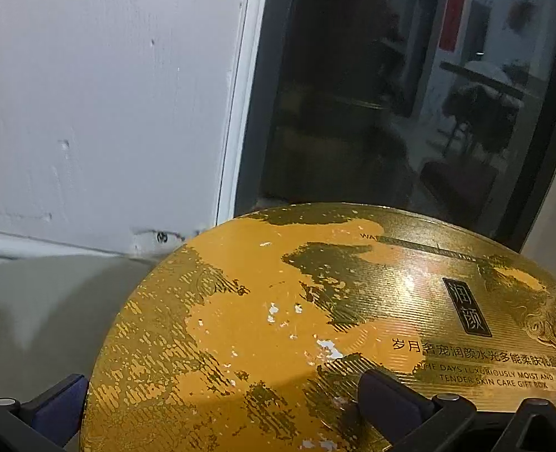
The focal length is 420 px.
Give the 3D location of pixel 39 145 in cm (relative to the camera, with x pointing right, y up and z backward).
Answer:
(-28.7, 10.7, -44.0)

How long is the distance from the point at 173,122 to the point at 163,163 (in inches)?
1.92

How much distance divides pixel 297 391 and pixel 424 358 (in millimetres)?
67

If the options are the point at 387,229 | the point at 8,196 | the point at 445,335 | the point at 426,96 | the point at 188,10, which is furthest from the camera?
the point at 426,96

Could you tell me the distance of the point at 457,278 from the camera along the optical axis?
0.785 ft

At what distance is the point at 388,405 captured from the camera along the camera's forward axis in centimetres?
11.6

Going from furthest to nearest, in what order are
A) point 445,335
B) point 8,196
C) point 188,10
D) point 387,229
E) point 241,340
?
point 8,196 → point 188,10 → point 387,229 → point 445,335 → point 241,340

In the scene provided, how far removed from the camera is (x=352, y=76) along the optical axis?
53.7 cm

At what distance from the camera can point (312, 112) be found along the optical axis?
22.10 inches

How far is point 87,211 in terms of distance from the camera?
0.47m

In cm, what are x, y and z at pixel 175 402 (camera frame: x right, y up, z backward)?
(-3.7, -6.4, -13.7)

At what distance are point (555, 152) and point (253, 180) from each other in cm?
48.6

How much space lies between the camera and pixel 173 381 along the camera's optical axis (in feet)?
0.47

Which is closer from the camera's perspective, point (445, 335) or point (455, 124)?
point (445, 335)

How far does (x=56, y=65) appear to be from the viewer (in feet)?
1.31

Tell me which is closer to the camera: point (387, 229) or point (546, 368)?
point (546, 368)

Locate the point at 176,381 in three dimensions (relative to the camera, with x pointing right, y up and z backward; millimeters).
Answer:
(-38, -59, -145)

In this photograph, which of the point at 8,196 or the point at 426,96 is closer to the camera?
the point at 8,196

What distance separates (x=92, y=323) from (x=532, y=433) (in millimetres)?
340

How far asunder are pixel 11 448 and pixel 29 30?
1.521 feet

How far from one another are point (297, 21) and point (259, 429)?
50.1 cm

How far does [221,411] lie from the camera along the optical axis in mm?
138

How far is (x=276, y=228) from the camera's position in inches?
10.06
